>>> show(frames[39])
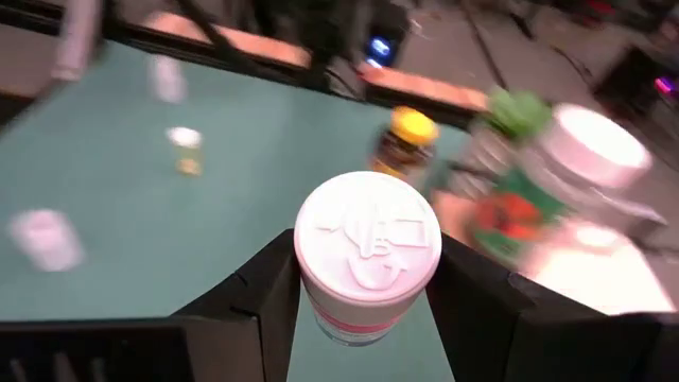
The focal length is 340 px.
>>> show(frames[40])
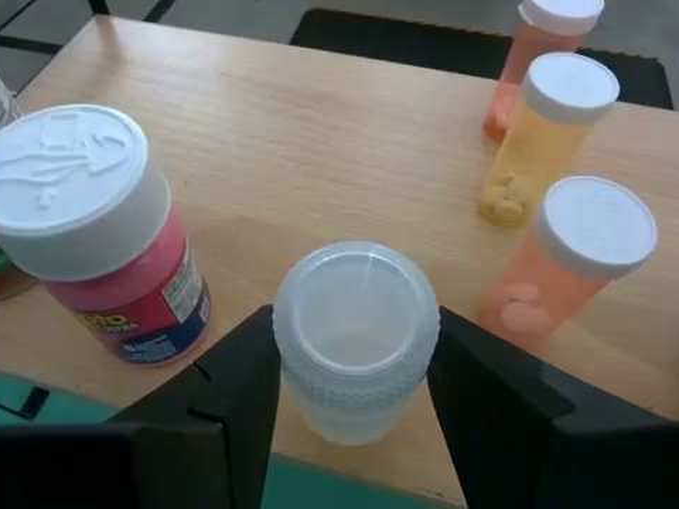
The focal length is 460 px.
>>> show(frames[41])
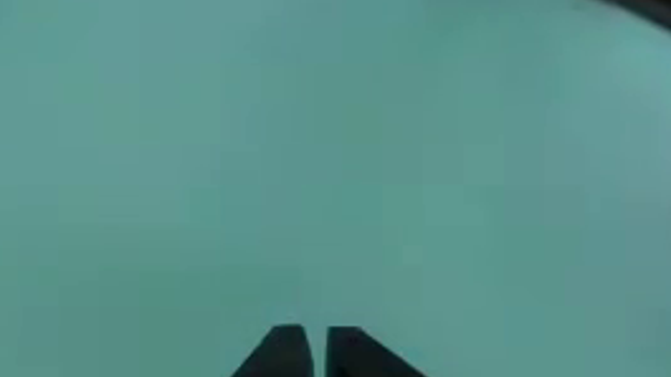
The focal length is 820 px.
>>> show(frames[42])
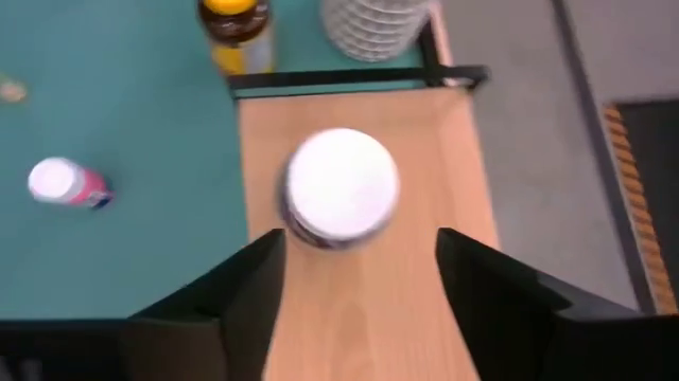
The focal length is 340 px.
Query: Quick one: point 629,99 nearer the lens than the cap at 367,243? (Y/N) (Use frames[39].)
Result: N
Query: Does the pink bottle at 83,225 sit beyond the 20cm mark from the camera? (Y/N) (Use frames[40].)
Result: N
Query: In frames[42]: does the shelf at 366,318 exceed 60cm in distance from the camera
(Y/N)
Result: N
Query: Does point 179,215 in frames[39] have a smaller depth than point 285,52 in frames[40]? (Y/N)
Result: N
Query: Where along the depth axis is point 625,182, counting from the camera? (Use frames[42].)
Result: 135.3cm
